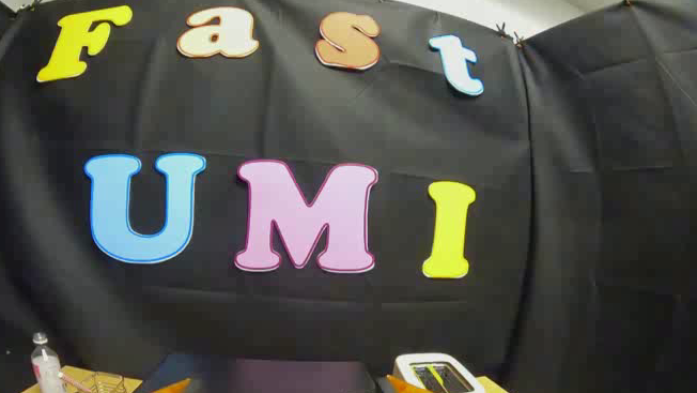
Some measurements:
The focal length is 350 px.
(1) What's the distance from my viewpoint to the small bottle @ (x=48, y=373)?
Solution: ~381 mm
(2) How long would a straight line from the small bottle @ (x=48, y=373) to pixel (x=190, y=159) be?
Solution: ~659 mm
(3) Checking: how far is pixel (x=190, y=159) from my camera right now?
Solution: ~810 mm
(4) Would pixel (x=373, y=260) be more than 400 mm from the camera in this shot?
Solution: Yes
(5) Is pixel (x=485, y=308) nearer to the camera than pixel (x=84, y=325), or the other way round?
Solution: Pixel (x=84, y=325)
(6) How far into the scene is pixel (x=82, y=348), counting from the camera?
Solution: ~625 mm
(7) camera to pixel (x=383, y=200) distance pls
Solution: ~937 mm
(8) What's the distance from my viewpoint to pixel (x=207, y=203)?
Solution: ~808 mm
